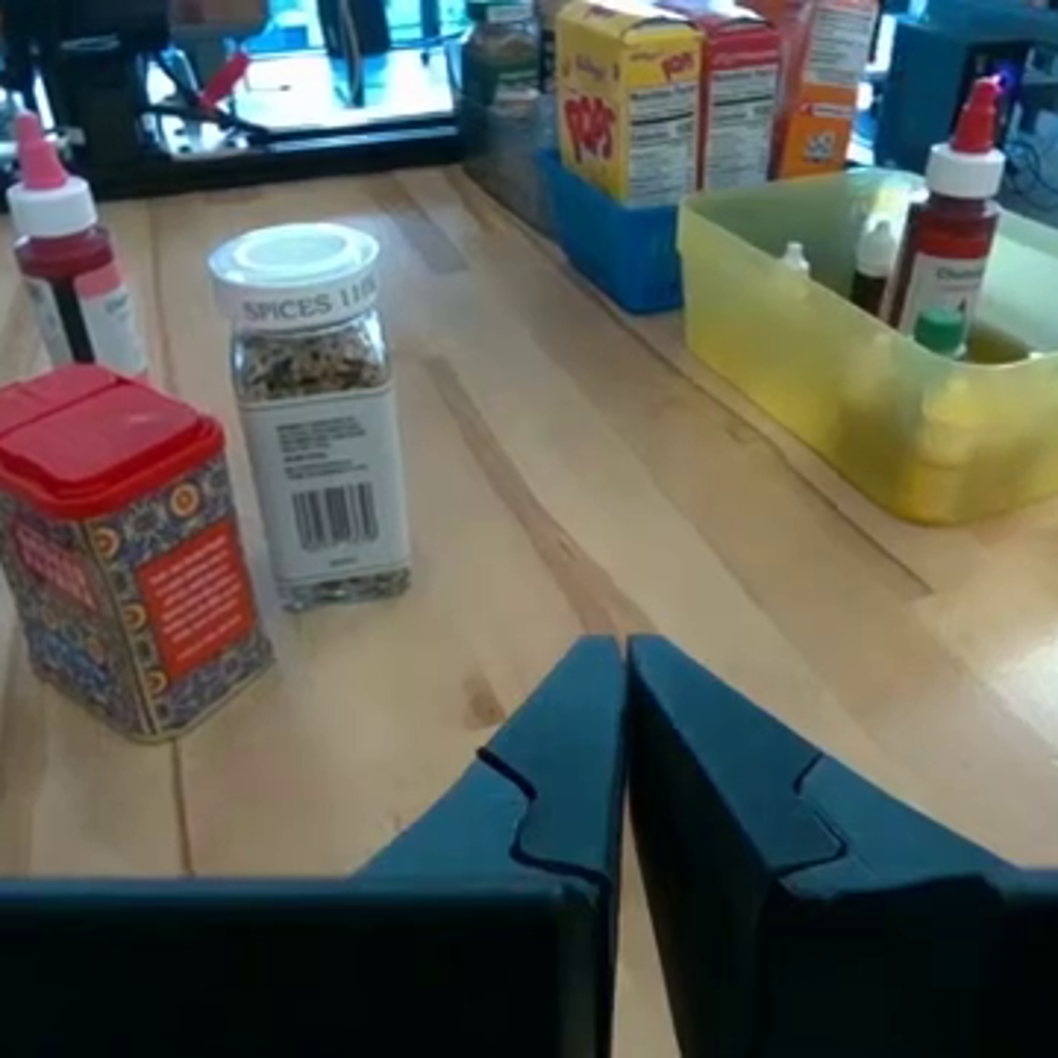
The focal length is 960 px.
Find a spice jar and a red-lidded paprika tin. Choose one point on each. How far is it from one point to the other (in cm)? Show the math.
Spice jar: at (298, 280), depth ~ 24.1 cm
Red-lidded paprika tin: at (89, 454), depth ~ 22.2 cm
Difference in the image plane ~ 6.3 cm
Depth difference = 24.1 - 22.2 = 1.9 cm
Total distance = sqrt(difference in the image plane**2 + depth difference**2) = sqrt(6.3**2 + 1.9**2) = 6.6 cm
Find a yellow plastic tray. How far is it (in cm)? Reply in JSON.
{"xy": [956, 439], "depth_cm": 31.3}
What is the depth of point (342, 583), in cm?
29.7
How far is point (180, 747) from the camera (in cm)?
25.6
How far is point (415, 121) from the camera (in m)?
0.691
